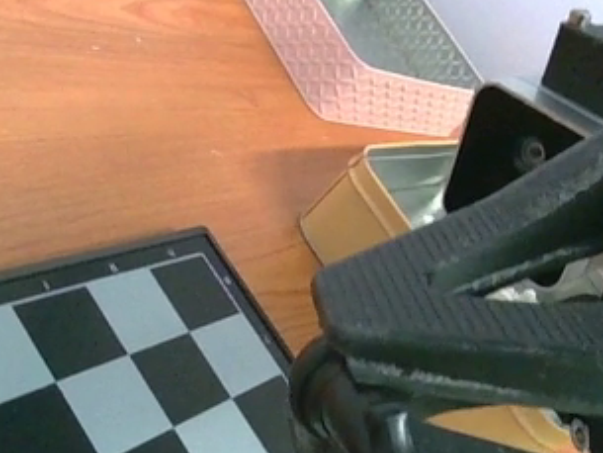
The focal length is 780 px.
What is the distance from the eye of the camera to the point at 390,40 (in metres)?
0.681

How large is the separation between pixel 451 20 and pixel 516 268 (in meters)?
0.728

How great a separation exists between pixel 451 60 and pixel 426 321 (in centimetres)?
57.6

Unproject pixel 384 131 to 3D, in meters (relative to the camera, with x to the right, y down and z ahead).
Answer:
(0.062, -0.070, 0.575)

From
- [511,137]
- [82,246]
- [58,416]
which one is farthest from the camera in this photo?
[82,246]

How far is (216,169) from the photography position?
419mm

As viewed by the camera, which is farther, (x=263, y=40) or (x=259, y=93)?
(x=263, y=40)

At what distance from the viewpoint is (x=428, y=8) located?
0.660 metres

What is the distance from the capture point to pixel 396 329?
97 millimetres

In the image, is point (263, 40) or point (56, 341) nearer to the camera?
point (56, 341)

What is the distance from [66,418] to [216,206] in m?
0.164

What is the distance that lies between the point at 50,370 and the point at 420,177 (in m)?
0.315

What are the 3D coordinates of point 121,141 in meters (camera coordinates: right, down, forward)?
(-0.088, -0.042, 0.386)

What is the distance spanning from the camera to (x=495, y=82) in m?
0.184

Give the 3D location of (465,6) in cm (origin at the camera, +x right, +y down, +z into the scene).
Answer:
(16.9, -22.5, 78.7)

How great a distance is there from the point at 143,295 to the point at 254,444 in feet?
0.237

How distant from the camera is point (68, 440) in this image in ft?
0.824

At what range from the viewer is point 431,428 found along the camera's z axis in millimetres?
112

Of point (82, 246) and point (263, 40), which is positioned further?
point (263, 40)

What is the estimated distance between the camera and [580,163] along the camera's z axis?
0.122 metres

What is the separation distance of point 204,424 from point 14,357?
7.2 cm

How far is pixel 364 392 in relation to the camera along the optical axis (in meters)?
0.098

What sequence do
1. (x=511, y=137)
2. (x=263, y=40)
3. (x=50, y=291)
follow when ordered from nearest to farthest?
1. (x=511, y=137)
2. (x=50, y=291)
3. (x=263, y=40)
